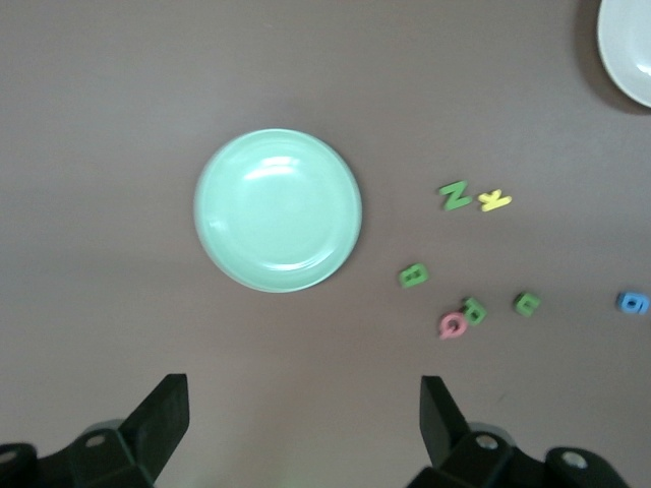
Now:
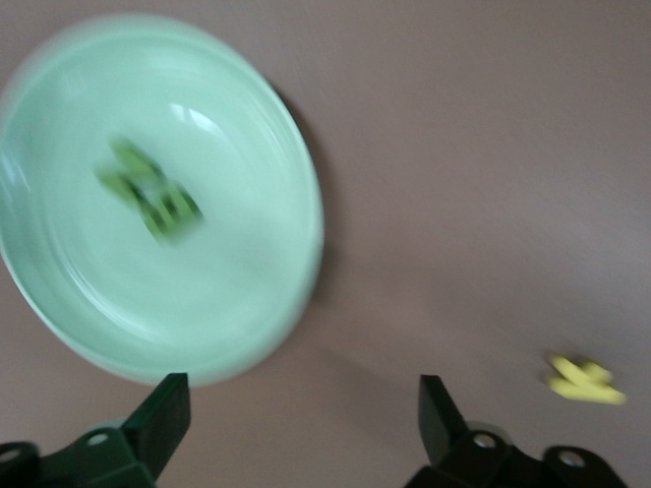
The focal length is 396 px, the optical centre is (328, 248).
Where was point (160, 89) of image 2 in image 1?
[258, 159]
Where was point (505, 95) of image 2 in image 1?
[403, 97]
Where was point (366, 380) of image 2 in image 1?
[403, 247]
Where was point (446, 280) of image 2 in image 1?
[416, 184]
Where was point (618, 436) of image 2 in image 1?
[522, 218]
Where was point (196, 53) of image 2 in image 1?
[271, 136]
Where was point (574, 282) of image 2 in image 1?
[469, 160]
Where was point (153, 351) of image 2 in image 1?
[301, 278]
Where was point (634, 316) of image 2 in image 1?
[500, 163]
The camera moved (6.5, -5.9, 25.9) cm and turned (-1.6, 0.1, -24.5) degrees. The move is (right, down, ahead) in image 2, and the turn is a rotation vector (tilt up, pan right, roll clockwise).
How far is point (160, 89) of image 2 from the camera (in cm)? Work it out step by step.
Same point in image 1: (258, 159)
Lens distortion: small
Corrected for the turn = (258, 159) rotated by (1.6, -0.1, 24.5) degrees = (303, 126)
Disparity in x = 303 - 160 = 143 px
Pixels from centre = 303 - 328 = -25 px
Depth = (focal length × move right - pixels from centre × move ahead) / disparity = (396 × 6.5 - (-25) × 25.9) / 143 = (2574 - (-647.5)) / 143 = 3221.5 / 143 = 22.5 cm
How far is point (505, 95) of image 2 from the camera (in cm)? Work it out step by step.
Same point in image 1: (403, 97)
Lens distortion: small
Corrected for the turn = (403, 97) rotated by (1.6, -0.1, 24.5) degrees = (462, 130)
Disparity in x = 462 - 505 = -43 px
Pixels from centre = 462 - 328 = 134 px
Depth = (focal length × move right - pixels from centre × move ahead) / disparity = (396 × 6.5 - 134 × 25.9) / (-43) = (2574 - 3470.6) / (-43) = -896.6 / (-43) = 20.9 cm
